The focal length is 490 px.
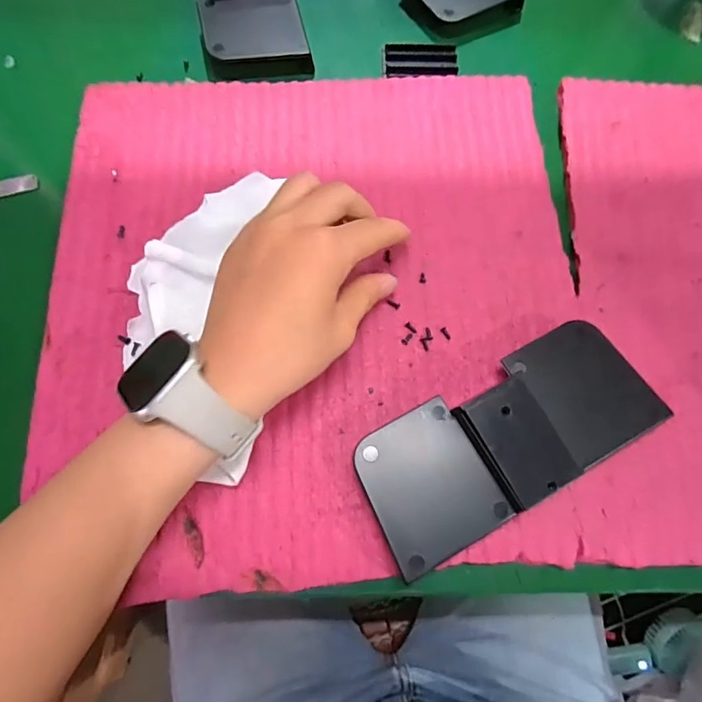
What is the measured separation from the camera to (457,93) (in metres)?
0.347

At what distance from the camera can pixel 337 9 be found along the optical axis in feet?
1.251

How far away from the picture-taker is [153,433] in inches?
8.26

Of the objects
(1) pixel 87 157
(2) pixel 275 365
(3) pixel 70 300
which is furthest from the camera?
(1) pixel 87 157

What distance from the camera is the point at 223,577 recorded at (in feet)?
0.817

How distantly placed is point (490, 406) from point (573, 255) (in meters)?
0.134

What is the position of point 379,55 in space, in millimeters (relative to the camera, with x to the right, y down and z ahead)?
(21, -219, 363)

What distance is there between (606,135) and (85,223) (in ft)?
1.155

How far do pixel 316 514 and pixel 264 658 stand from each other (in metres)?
0.267

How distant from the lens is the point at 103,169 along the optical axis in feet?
1.026

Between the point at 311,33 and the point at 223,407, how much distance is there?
1.023 feet

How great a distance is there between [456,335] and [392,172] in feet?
0.404

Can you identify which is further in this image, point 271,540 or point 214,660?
point 214,660

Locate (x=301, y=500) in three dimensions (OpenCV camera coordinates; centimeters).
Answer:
(-2.6, 8.0, 25.9)

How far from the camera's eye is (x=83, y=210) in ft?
0.995

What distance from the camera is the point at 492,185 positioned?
32.3cm

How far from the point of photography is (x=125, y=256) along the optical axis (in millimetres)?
296

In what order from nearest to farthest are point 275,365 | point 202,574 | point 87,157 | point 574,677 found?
point 275,365 → point 202,574 → point 87,157 → point 574,677

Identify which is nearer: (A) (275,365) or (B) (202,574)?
(A) (275,365)

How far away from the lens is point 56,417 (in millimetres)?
265

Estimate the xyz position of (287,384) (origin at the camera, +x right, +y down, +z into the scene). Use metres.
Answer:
(-0.029, 0.016, 0.222)

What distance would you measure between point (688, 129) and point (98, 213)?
40.4 cm

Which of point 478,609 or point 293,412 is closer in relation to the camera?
point 293,412
